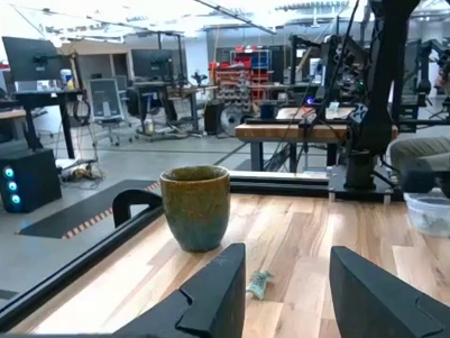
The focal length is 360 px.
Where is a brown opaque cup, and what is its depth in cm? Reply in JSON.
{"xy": [195, 185], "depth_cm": 49.7}
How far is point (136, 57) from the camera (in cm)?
521.5
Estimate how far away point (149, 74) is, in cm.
528.6
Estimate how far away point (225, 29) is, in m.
5.037
